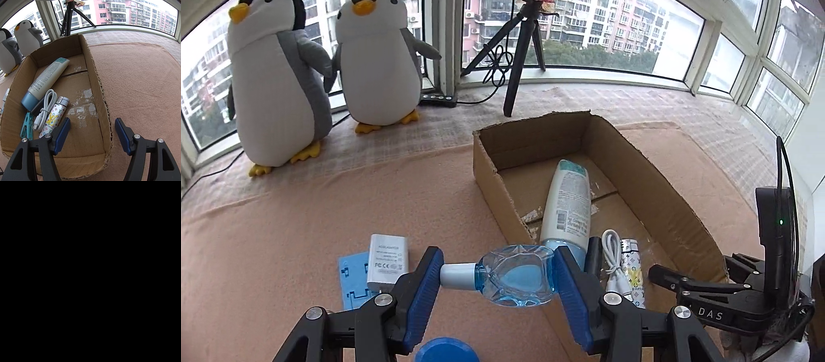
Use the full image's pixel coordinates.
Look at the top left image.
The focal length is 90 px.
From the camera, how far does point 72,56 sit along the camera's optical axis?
226 mm

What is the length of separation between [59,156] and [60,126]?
5.8cm

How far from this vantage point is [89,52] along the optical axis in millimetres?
121

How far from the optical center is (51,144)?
6.2cm

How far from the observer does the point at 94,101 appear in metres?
0.136

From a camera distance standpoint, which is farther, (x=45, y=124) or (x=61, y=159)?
(x=45, y=124)

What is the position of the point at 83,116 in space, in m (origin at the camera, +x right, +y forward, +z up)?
(-0.010, 0.124, -0.039)

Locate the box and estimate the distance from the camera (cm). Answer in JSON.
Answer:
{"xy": [100, 88], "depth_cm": 8.1}

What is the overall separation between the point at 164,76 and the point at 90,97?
18.7cm

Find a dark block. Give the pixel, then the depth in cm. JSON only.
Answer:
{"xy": [38, 106], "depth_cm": 13.2}

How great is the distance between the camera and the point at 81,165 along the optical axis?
68 millimetres

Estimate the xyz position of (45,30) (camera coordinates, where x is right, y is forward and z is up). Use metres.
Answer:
(-0.228, 0.311, 0.310)

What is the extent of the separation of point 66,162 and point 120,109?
11.3 centimetres

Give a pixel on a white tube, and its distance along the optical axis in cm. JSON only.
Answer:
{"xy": [48, 78], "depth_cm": 15.4}

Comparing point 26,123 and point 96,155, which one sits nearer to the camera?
point 96,155

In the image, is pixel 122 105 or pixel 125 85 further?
pixel 125 85

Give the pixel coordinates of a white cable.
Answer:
(44,111)

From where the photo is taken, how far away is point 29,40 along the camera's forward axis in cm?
25.4

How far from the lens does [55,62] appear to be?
17.7 cm

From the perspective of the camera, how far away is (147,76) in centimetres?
15.6

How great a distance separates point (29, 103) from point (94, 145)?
5.24 inches

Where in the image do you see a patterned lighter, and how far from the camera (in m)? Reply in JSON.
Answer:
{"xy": [54, 116], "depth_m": 0.116}
